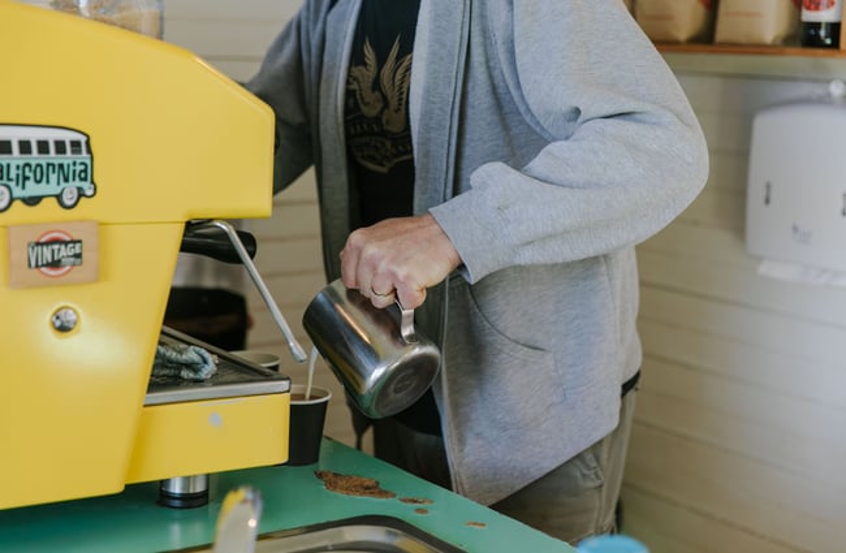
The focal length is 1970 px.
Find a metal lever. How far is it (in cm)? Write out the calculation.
Location: (260, 286)
Edge pixels: (215, 219), (305, 361)
Apparent span = √((305 - 215)² + (361 - 219)²) = 168 px
Actual span ≈ 19.2 cm
Depth = focal length × actual span / apparent span = 1970 × 19.2 / 168 = 225.1 cm
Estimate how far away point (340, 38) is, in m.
2.82
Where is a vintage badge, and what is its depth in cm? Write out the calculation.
Location: (54, 254)
Edge pixels: (9, 259), (96, 249)
Apparent span = √((96 - 9)² + (259 - 249)²) = 88 px
Actual span ≈ 9.2 cm
Depth = focal length × actual span / apparent span = 1970 × 9.2 / 88 = 206.0 cm
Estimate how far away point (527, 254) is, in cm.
235.2
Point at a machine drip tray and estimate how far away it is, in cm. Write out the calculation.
Location: (218, 383)
Edge pixels: (151, 376), (289, 379)
Apparent span = √((289 - 151)² + (379 - 376)²) = 138 px
Actual span ≈ 15.7 cm
Depth = focal length × actual span / apparent span = 1970 × 15.7 / 138 = 224.1 cm
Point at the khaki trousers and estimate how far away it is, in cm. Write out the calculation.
Location: (543, 499)
Edge pixels: (374, 452), (618, 493)
Apparent span = √((618 - 374)² + (493 - 452)²) = 247 px
Actual span ≈ 34.0 cm
Depth = focal length × actual span / apparent span = 1970 × 34.0 / 247 = 271.2 cm
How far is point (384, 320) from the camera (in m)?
2.31
